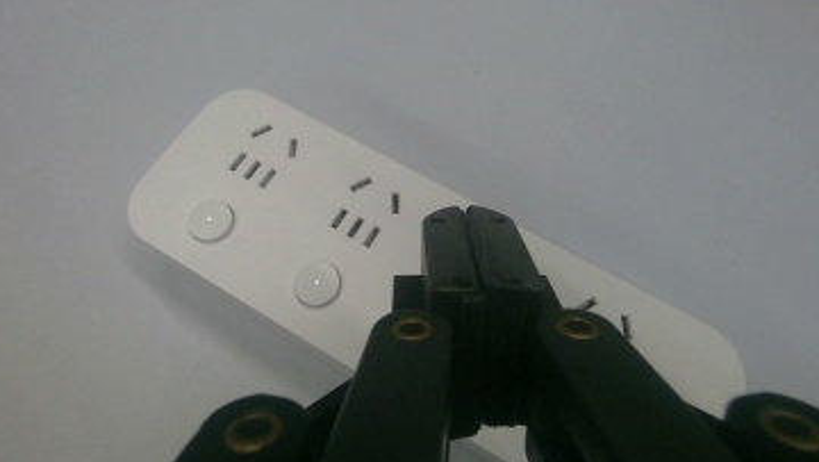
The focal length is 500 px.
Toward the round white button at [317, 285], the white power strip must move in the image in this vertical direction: down.
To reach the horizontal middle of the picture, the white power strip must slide right.
